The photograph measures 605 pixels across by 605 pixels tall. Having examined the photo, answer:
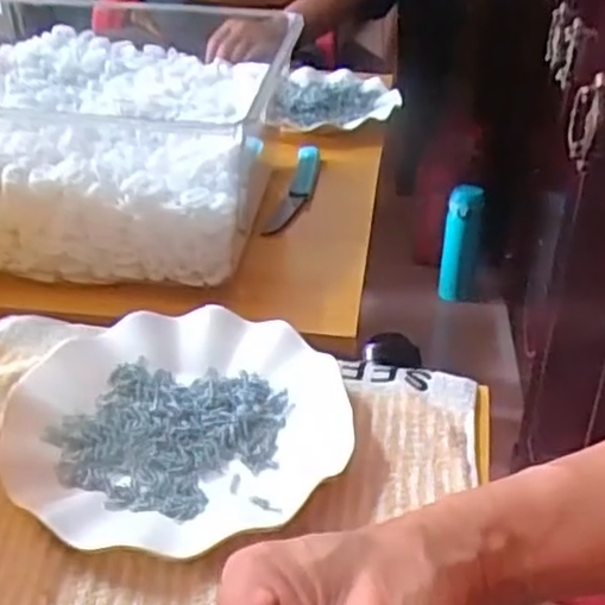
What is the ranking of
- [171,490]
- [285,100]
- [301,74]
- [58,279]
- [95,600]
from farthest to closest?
[301,74], [285,100], [58,279], [171,490], [95,600]

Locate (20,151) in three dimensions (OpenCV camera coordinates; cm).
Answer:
(-19.0, -10.2, 52.2)

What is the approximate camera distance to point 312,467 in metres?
0.393

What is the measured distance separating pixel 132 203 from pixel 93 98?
0.193m

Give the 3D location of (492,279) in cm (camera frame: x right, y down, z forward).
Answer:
(36.3, -4.3, 145.5)

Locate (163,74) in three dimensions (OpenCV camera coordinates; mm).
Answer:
(-119, -196, 657)

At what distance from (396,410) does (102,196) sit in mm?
239

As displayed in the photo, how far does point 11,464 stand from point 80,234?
19.4 centimetres

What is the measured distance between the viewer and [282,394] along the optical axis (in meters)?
0.452

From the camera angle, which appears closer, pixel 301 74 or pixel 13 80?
pixel 13 80

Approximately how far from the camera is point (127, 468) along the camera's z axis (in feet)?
1.354

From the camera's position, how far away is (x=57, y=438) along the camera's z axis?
422 mm

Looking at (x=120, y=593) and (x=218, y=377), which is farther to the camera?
(x=218, y=377)

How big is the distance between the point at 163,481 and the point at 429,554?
173mm

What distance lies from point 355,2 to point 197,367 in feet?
4.596

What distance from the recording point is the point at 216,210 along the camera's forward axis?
0.514 metres

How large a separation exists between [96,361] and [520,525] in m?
0.269

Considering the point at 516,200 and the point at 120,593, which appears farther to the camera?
the point at 516,200

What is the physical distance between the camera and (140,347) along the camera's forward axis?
18.92 inches

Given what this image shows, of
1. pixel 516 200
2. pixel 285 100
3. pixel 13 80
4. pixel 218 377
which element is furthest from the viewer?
pixel 516 200

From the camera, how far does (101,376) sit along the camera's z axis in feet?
1.513

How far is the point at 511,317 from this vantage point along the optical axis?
143.6 centimetres

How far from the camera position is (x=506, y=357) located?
1.402m
